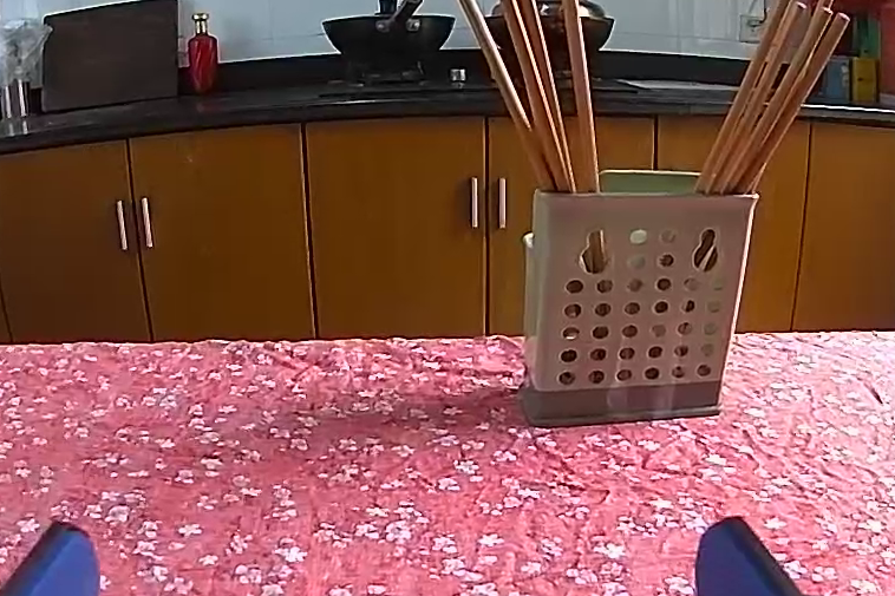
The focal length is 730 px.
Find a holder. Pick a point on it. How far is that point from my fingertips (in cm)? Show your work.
Where the fingertips would meet: at (398, 518), depth ≈ 13.1 cm
Holder: at (635, 269), depth ≈ 39.1 cm
Ahead = object depth − fingertip depth = 39.1 − 13.1 = 26.0 cm
Right of the fingertips ≈ 13.2 cm
Down from the fingertips ≈ -6.8 cm
Total distance = √(ahead² + right² + down²) = √(26.0² + 13.2² + (-6.8)²) = 29.9 cm
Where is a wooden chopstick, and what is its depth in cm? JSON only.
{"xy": [497, 72], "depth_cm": 34.4}
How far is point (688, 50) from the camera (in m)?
1.930
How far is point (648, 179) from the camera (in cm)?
42.9
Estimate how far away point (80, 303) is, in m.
1.546
